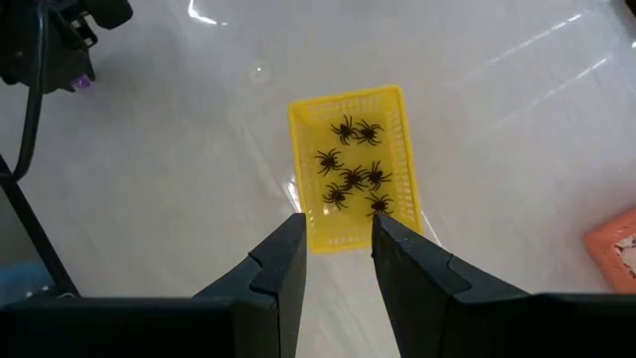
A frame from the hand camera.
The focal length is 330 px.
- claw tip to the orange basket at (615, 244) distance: 14.6 in
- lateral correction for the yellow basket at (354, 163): Right by 1.3 in
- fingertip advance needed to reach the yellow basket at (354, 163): 10.0 in
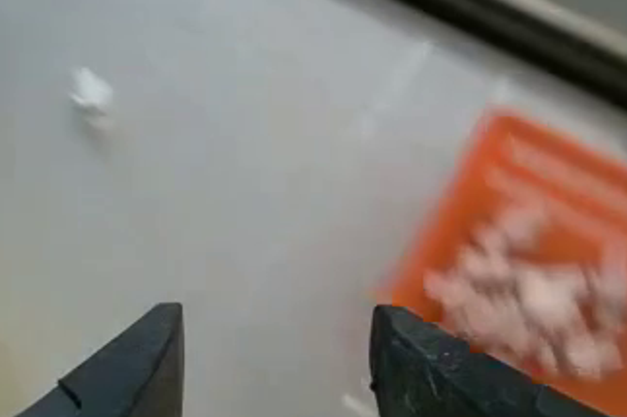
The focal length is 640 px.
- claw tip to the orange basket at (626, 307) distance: 10.0 in
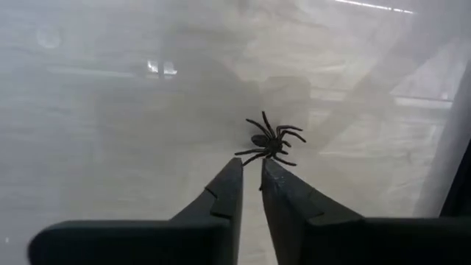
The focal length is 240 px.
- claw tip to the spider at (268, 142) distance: 0.8 in
